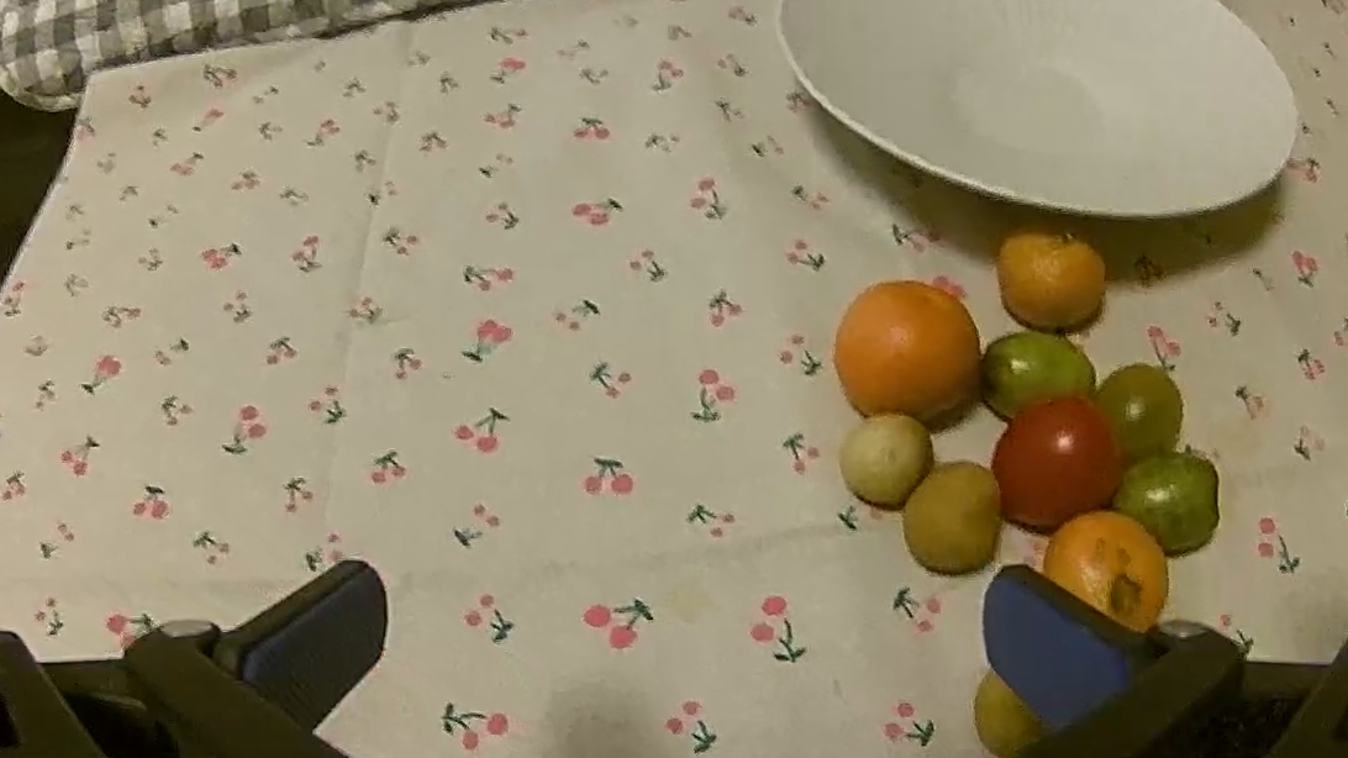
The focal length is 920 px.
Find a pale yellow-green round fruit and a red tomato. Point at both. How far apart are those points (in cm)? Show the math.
Pale yellow-green round fruit: pixel (885, 458), depth ≈ 23.6 cm
Red tomato: pixel (1057, 463), depth ≈ 22.5 cm
Difference in the image plane ≈ 4.5 cm
Depth difference = 23.6 - 22.5 = 1.1 cm
Distance = sqrt(difference in the image plane^2 + depth difference^2) = sqrt(4.5^2 + 1.1^2) = 4.6 cm
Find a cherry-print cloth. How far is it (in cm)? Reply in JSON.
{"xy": [474, 301], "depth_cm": 30.7}
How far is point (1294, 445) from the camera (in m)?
0.247
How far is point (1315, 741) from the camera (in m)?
0.060
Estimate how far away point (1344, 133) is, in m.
0.347
